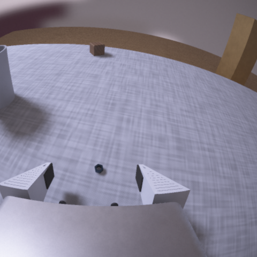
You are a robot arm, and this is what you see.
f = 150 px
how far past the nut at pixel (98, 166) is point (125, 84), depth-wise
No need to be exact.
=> 5 inches
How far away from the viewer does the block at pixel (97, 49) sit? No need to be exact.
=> 15 inches
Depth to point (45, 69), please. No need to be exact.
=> 13 inches
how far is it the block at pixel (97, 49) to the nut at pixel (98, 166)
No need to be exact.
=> 13 inches
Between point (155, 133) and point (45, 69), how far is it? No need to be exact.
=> 12 inches
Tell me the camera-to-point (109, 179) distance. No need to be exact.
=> 7 inches
